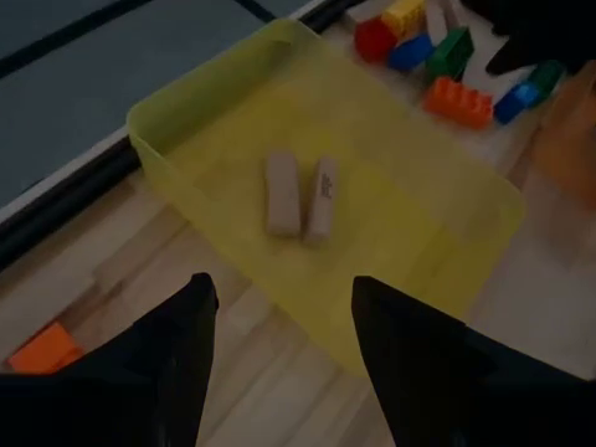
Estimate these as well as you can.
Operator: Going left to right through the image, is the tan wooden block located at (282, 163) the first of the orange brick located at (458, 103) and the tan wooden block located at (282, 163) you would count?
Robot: Yes
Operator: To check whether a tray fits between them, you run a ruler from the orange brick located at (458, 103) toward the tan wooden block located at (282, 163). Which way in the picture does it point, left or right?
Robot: Left
